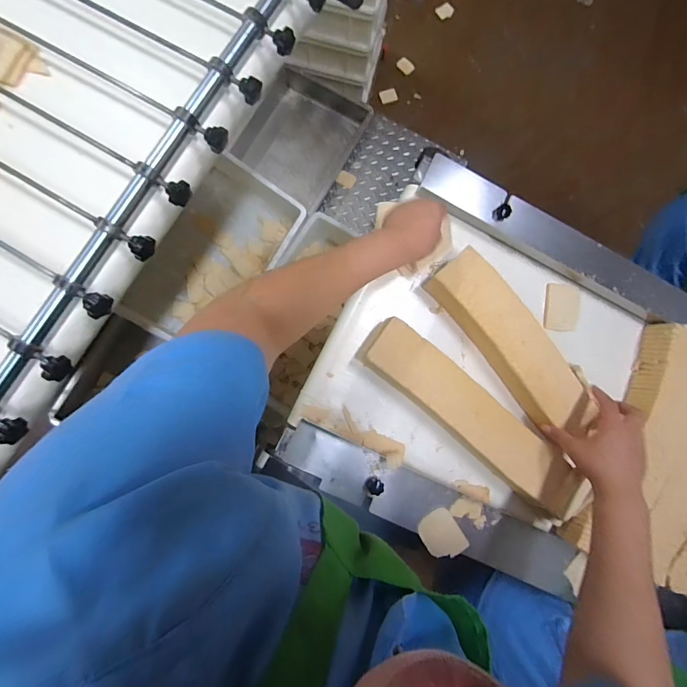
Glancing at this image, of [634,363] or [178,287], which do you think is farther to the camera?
[178,287]

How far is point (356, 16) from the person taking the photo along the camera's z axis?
1229 millimetres

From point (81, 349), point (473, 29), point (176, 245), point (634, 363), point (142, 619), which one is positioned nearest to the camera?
point (142, 619)

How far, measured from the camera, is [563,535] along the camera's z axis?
575 millimetres

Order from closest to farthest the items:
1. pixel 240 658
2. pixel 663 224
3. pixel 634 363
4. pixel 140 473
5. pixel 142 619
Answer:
pixel 142 619
pixel 240 658
pixel 140 473
pixel 634 363
pixel 663 224

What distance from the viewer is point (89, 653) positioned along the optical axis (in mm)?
102

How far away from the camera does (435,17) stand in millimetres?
1791

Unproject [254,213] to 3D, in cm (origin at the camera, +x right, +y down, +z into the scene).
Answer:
(-33.8, -49.5, 144.9)

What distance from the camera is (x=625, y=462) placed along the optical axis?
0.47 metres

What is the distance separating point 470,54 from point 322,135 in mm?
852

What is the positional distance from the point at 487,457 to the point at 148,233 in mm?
600

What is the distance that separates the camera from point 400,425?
0.59 m

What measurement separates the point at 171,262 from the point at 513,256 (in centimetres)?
116.1

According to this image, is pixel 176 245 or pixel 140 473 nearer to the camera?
pixel 140 473

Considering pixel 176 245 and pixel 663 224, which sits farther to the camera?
pixel 176 245

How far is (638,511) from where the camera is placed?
1.452 ft

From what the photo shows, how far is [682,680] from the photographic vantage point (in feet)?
1.62

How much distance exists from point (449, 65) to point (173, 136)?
5.989ft

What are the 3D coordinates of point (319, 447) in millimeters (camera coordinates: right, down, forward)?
(-36, 153, 559)

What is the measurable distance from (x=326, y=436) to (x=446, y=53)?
6.711 ft

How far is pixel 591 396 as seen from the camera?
564 mm

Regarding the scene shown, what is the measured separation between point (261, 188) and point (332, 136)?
40.5 centimetres

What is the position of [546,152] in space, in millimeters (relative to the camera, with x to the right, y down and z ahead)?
(968, -911, 1819)
